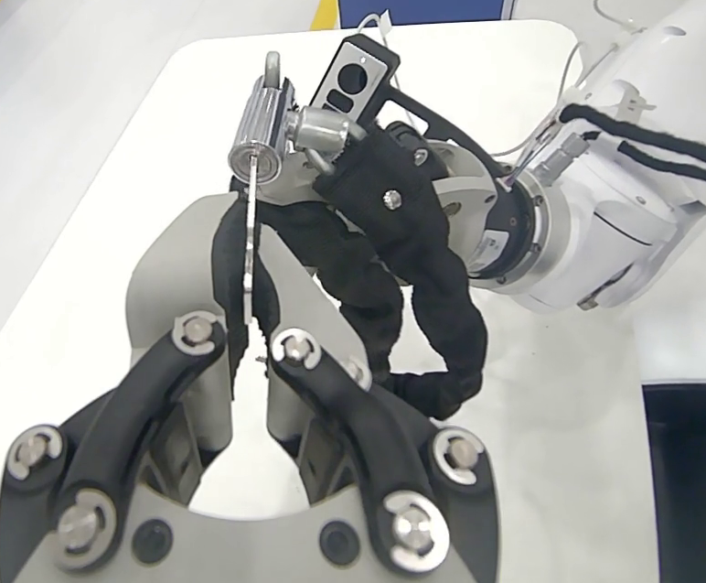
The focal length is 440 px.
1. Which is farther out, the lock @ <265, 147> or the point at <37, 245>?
point at <37, 245>
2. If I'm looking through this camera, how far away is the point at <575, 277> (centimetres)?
29.1
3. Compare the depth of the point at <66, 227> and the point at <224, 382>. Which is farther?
point at <66, 227>
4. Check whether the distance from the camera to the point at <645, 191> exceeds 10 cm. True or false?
True
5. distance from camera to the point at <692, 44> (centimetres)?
27.6
